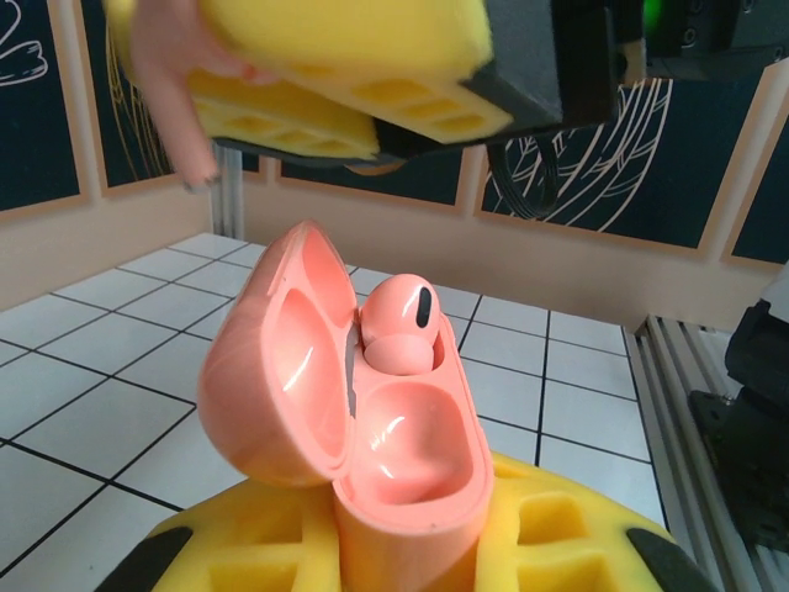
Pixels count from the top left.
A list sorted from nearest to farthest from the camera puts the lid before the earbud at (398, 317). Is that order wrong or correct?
correct

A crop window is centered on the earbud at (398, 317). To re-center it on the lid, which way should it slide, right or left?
left

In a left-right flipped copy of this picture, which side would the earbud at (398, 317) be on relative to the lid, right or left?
left

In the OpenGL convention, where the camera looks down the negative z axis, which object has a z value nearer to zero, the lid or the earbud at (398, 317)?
the lid

